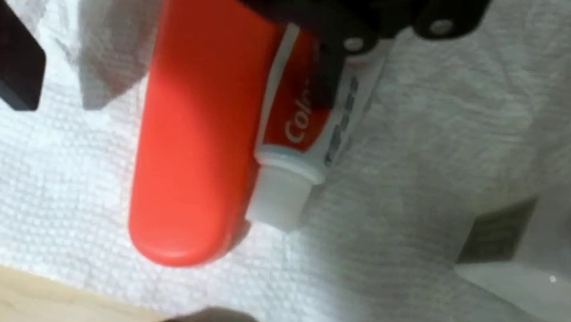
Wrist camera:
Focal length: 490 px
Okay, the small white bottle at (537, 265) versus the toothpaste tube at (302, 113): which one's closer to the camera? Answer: The small white bottle
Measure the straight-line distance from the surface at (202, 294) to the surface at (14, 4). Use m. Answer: ~0.132 meters
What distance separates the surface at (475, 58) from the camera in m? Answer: ~0.180 meters
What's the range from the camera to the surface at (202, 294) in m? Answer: ~0.164 meters
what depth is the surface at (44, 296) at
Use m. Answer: ~0.167 meters
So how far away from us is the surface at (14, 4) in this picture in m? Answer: ~0.185 meters
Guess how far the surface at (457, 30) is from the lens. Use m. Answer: ~0.106 meters
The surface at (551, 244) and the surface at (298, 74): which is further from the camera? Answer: The surface at (298, 74)
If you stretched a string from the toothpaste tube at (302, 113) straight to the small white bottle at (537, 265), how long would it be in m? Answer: ~0.078 meters
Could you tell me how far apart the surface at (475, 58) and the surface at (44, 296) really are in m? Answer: ~0.173 meters
